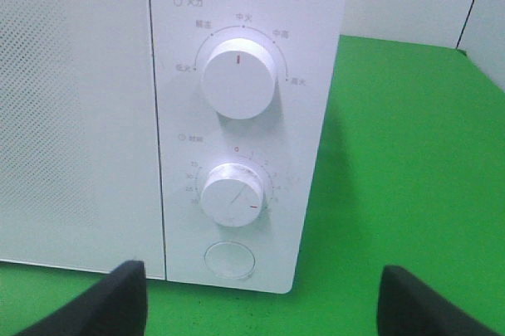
Need the left-right offset of the round button wrt the fingertips. -> Left: 22 mm.
How far should I advance the hand so its fingertips are level with the round button? -> 150 mm.
